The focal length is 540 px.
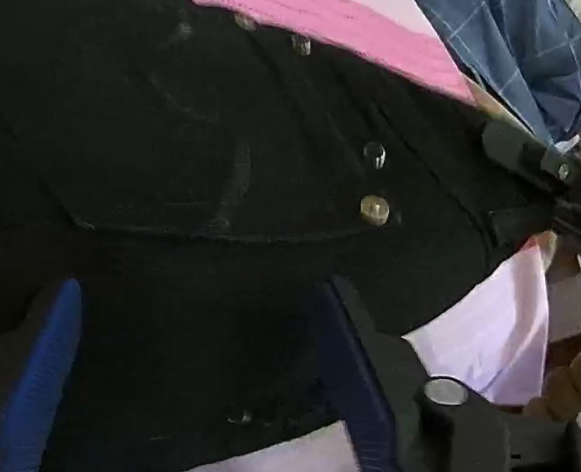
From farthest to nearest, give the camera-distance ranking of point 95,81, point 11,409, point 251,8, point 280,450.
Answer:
point 251,8 > point 280,450 > point 95,81 > point 11,409

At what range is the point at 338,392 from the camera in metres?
0.11

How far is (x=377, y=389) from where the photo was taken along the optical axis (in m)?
0.09

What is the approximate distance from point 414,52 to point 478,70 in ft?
1.05

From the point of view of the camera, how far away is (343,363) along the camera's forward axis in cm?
10.6

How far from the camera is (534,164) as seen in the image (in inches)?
8.18

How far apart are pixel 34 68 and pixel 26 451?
0.14 m

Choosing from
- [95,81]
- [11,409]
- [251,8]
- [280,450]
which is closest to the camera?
[11,409]

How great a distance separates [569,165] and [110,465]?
20.4cm

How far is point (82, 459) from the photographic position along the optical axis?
0.490 ft

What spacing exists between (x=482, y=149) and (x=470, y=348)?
27.9 cm

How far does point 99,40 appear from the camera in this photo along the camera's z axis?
0.607 feet

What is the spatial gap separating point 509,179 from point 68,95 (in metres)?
0.18

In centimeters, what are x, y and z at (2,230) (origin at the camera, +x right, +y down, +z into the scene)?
(-8.4, 0.1, 14.2)

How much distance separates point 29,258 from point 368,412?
4.19 inches

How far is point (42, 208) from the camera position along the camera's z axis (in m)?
0.15

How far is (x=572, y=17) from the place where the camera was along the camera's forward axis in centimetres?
86.9

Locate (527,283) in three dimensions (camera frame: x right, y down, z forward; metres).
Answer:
(0.279, 0.063, 0.594)

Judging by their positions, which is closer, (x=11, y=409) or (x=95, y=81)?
(x=11, y=409)

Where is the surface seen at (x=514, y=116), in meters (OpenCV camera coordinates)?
(0.390, -0.188, 0.855)

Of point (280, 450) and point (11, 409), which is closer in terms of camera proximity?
point (11, 409)

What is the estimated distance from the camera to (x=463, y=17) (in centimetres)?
85.1
